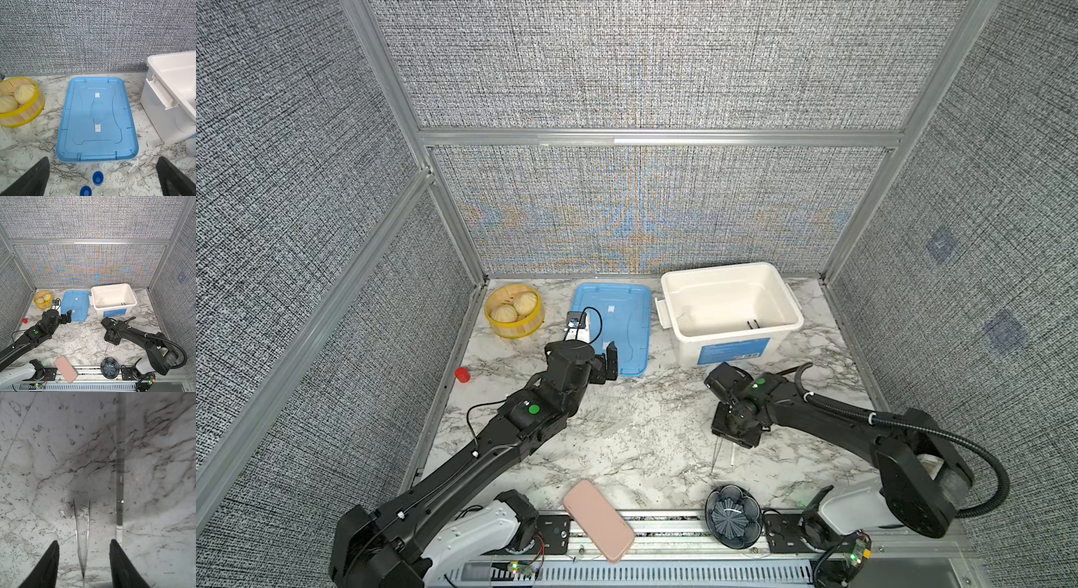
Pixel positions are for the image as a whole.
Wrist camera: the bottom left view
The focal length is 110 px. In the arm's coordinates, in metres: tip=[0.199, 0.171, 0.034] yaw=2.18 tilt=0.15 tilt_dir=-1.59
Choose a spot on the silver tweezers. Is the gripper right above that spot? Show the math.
Silver tweezers: at (83, 569)
Spot straight below the gripper: (83, 527)
Offset right in the image ≈ 0.000 m
Offset up in the image ≈ -0.065 m
Image right, in the arm's axes = (cos(yaw), sin(yaw)) = (cos(2.18), sin(2.18)) = (-0.572, 0.820)
Image up, in the arm's axes = (-sin(yaw), cos(yaw)) = (-0.820, -0.572)
Move = offset right * image right + offset up * image up = 0.000 * (-0.572, 0.820) + (-0.065) * (-0.820, -0.572) = (0.053, 0.037) m
Goal = tip + move = (0.199, 0.171) + (0.053, 0.037) = (0.252, 0.208) m
Length of the move = sqrt(0.053^2 + 0.037^2) = 0.065 m
Lined up (within 0.02 m)? 0.065 >= 0.02, so no
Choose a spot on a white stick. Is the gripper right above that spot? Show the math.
White stick: at (120, 474)
Spot straight below the gripper: (83, 527)
Offset right in the image ≈ 0.030 m
Offset up in the image ≈ 0.055 m
Image right, in the arm's axes = (cos(yaw), sin(yaw)) = (cos(2.18), sin(2.18)) = (-0.572, 0.820)
Image up, in the arm's axes = (-sin(yaw), cos(yaw)) = (-0.820, -0.572)
Move = offset right * image right + offset up * image up = 0.030 * (-0.572, 0.820) + 0.055 * (-0.820, -0.572) = (-0.062, -0.007) m
Goal = tip + move = (0.199, 0.171) + (-0.062, -0.007) = (0.137, 0.164) m
Length of the move = sqrt((-0.062)^2 + (-0.007)^2) = 0.062 m
Lined up (within 0.02 m)? 0.062 >= 0.02, so no
